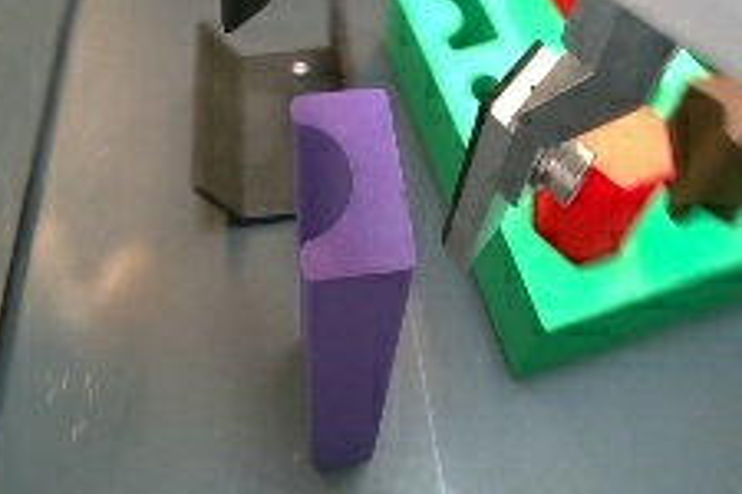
The block seen at (354, 222) has a depth from the camera of 16.5 centimeters.
Edge to edge, the block seen at (354, 222) spans 3.4 centimeters.
